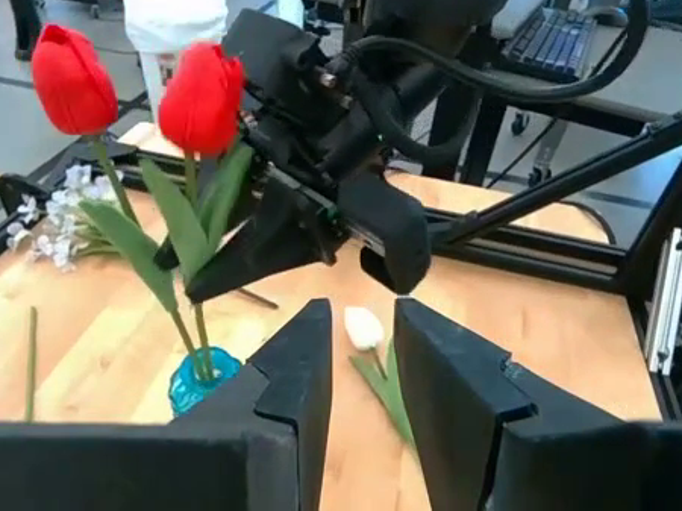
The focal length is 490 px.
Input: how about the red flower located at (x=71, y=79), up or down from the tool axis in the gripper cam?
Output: Go up.
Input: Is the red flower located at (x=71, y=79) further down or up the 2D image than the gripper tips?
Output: The red flower located at (x=71, y=79) is further up in the 2D image.
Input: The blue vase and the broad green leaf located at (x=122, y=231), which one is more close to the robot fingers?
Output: My pick is the broad green leaf.
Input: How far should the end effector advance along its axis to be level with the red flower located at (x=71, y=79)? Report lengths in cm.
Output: Something like 11.9 cm.
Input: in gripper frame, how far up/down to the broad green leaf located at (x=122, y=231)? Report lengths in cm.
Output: Move 2.8 cm down.
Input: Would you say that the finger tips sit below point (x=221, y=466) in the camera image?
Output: No.
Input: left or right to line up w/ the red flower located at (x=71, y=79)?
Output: Pretty sure it's left.
